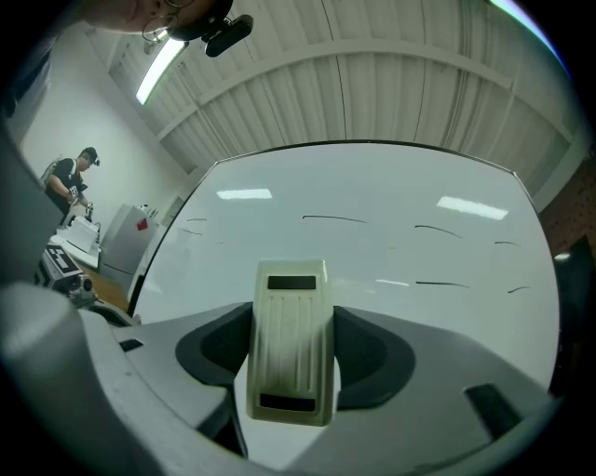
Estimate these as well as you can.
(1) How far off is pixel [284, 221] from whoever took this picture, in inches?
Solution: 10.4 inches
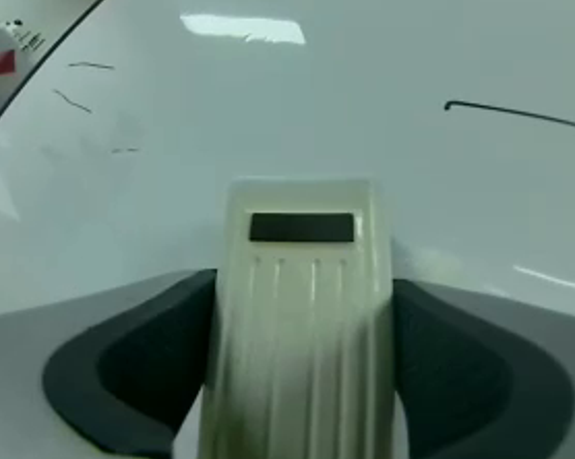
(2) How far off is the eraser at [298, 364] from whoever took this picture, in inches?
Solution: 3.5 inches
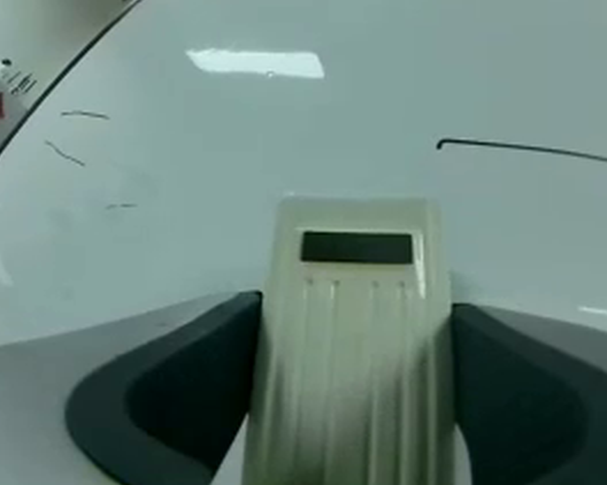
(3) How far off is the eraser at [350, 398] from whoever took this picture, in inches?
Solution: 3.5 inches
